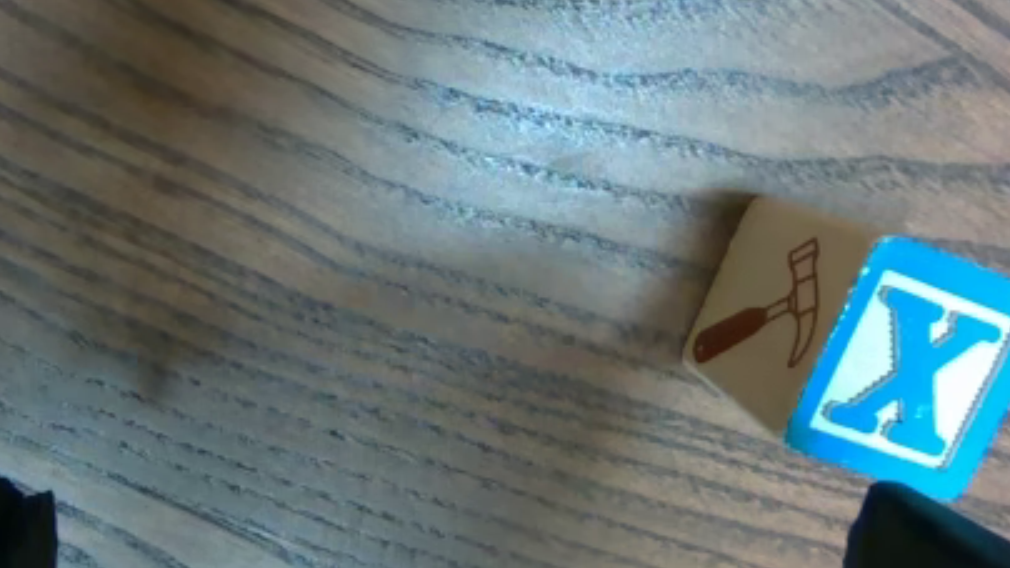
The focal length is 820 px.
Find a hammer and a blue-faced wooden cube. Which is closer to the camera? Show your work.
Hammer: pixel (721, 336), depth: about 12.5 cm
Blue-faced wooden cube: pixel (863, 336), depth: about 10.4 cm
Depths: 10.4 < 12.5
Answer: blue-faced wooden cube
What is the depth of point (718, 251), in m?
0.132
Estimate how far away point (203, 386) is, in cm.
12.6
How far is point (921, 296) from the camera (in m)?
0.104
